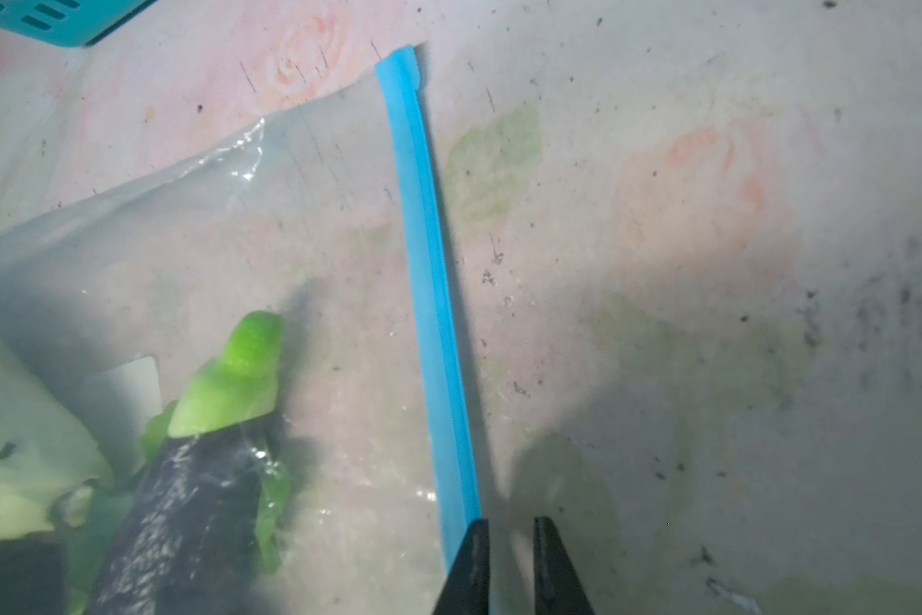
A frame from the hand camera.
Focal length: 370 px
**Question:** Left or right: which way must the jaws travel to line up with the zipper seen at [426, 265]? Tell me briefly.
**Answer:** The zipper seen at [426, 265]? left.

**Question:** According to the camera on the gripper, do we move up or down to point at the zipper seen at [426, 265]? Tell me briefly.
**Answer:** Direction: up.

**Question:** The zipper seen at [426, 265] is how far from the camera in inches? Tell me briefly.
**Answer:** Close to 4.6 inches.

